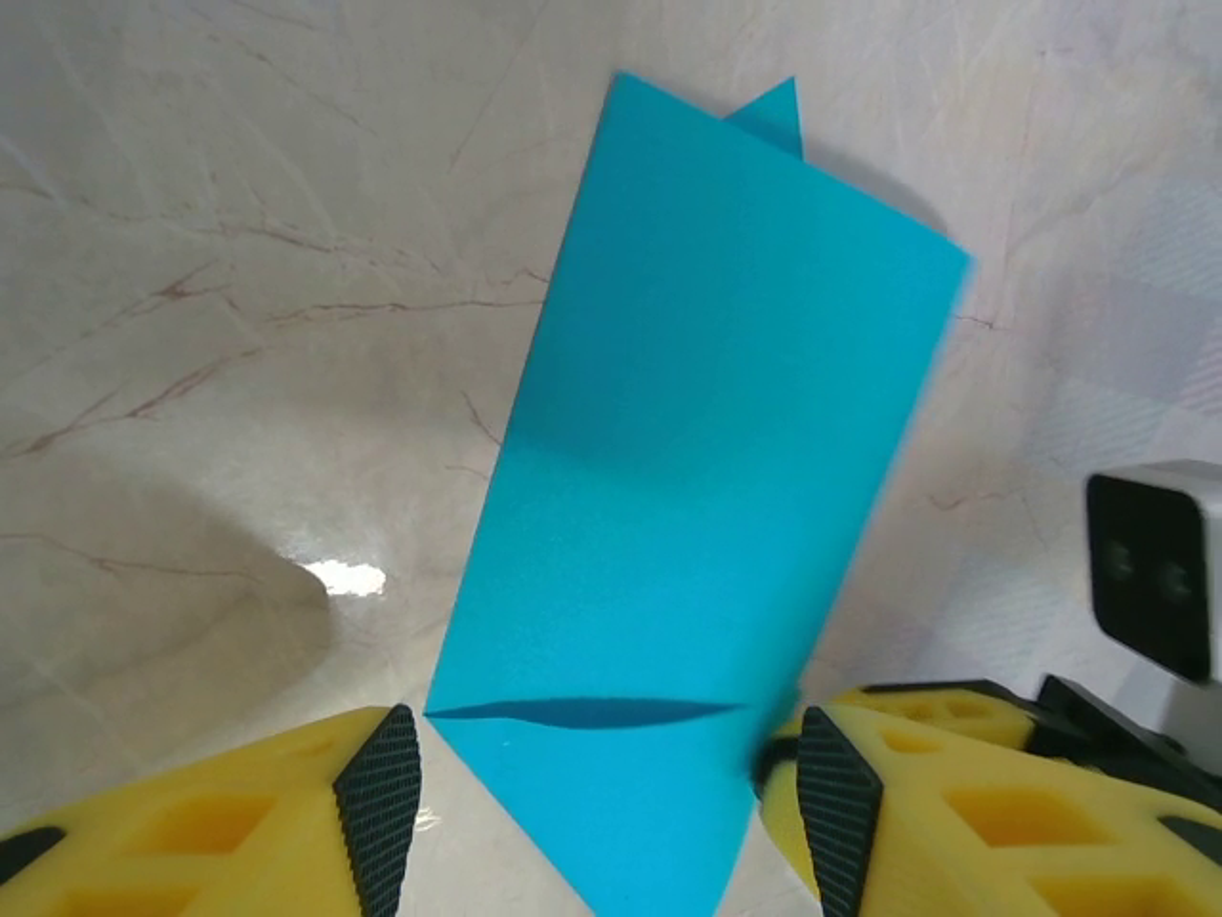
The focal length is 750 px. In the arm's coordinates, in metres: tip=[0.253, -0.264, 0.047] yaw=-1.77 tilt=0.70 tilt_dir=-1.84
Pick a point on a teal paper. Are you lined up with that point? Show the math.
Teal paper: pixel (745, 314)
Where the gripper would land if lowered vertically: (479, 624)
Gap right in the image ≈ 0.052 m
Gap up in the image ≈ 0.038 m
Image right, in the arm's axes = (cos(yaw), sin(yaw)) = (cos(-1.77), sin(-1.77)) = (-0.198, -0.980)
Image up, in the arm's axes = (-sin(yaw), cos(yaw)) = (0.980, -0.198)
Move = gap right * image right + gap up * image up = 0.052 * (-0.198, -0.980) + 0.038 * (0.980, -0.198) = (0.027, -0.058) m
Target = tip + move = (0.253, -0.264) + (0.027, -0.058) = (0.280, -0.322) m
Length of the move = sqrt(0.027^2 + (-0.058)^2) = 0.064 m
Lined up (within 0.02 m)? 0.064 >= 0.02, so no
